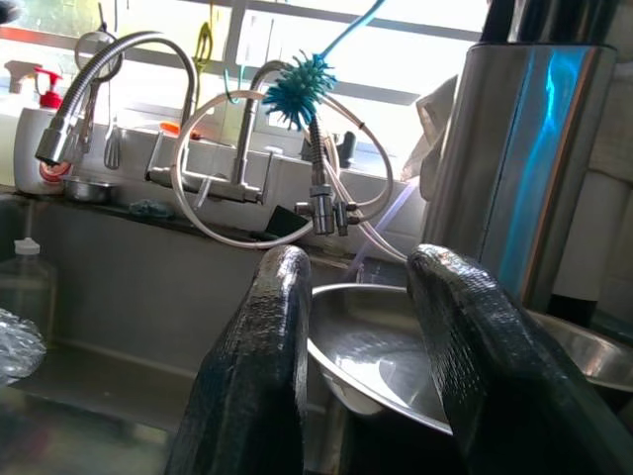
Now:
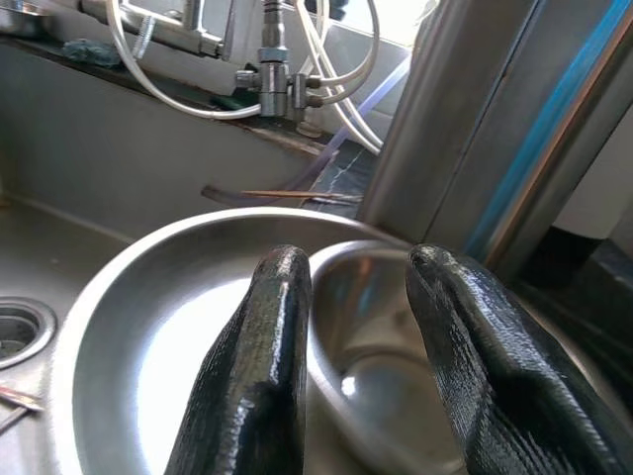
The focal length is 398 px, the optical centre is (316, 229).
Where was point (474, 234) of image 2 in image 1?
[504, 288]
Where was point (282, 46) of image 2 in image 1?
[327, 184]
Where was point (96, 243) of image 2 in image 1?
[142, 375]
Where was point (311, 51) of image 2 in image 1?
[336, 189]
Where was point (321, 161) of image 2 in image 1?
[352, 272]
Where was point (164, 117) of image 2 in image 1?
[213, 252]
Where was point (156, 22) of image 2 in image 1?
[211, 181]
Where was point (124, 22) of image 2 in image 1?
[183, 183]
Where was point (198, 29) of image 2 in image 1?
[242, 183]
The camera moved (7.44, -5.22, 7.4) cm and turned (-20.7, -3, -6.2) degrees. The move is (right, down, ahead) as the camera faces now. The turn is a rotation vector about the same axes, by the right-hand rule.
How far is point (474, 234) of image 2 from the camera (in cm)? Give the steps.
In image 1: (504, 288)
Lens distortion: small
Without the rotation = (504, 288) rotated by (20.7, 3, 6.2) degrees = (531, 164)
Shift in y = 164 - 234 = -70 px
Pixels from centre = 164 - 229 = -65 px
Depth = (focal length * move down - pixels from centre * move ahead) / shift = (398 * (-5.22) - (-65) * 7.4) / (-70) = (-2077.56 - (-481)) / (-70) = -1596.56 / (-70) = 22.8 cm
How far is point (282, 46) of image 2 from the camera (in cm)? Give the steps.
In image 1: (327, 184)
Lens distortion: small
Without the rotation = (327, 184) rotated by (20.7, 3, 6.2) degrees = (364, 28)
Shift in x = 364 - 282 = 82 px
Pixels from centre = 364 - 316 = 48 px
Depth = (focal length * move right - pixels from centre * move ahead) / shift = (398 * 7.44 - 48 * 7.4) / 82 = (2961.12 - 355.2) / 82 = 2605.92 / 82 = 31.8 cm
